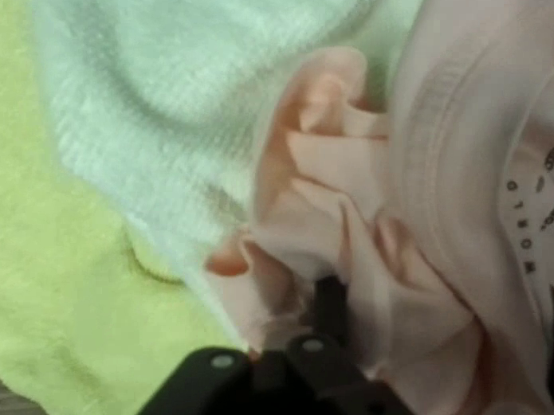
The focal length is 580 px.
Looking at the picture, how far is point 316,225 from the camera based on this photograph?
0.522ft

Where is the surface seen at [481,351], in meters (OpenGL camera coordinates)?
(0.056, -0.040, -0.155)

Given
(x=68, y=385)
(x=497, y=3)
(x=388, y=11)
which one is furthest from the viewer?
(x=68, y=385)

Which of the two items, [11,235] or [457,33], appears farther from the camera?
[11,235]

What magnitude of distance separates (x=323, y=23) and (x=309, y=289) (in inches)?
3.01

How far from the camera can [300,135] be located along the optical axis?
16.5 centimetres

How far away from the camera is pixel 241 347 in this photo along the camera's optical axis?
17.0 centimetres

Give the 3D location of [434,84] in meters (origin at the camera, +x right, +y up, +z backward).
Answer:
(0.040, 0.031, -0.146)

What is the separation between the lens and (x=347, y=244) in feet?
0.515

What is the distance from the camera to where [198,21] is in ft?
0.575

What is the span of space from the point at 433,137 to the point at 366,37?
0.042 meters

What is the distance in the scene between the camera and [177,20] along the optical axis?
6.96 inches

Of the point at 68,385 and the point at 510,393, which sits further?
the point at 68,385

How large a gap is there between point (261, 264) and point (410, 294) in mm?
42

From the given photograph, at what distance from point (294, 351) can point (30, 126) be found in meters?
0.146

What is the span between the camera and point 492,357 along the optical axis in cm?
15.4

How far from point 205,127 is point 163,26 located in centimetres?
3.2

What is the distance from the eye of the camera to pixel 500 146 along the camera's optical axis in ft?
0.466

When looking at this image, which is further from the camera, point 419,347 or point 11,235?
point 11,235

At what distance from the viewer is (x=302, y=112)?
0.550 ft

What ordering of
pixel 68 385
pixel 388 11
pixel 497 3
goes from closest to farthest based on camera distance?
pixel 497 3 → pixel 388 11 → pixel 68 385

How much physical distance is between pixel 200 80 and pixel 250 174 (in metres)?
0.031

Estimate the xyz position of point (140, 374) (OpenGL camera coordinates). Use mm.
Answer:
(-49, -61, -216)
